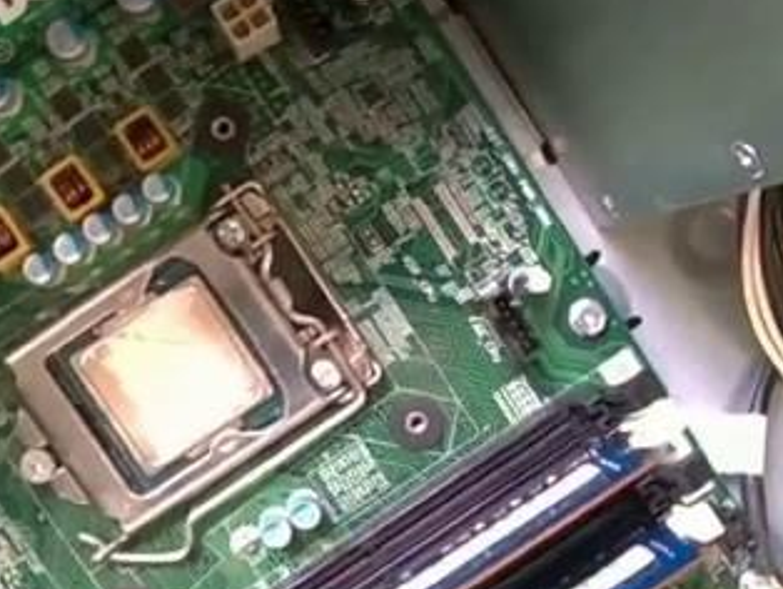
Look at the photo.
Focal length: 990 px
If the robot grabbed at the view's centre and missed the processor socket near 190,378, on which side of the processor socket near 190,378 did that attempt land, left or right?
A) left
B) right
=> B)
If the camera were level and pointing due north, would the motherboard near 63,310 be toward the east or west?
A) west
B) east
=> A)
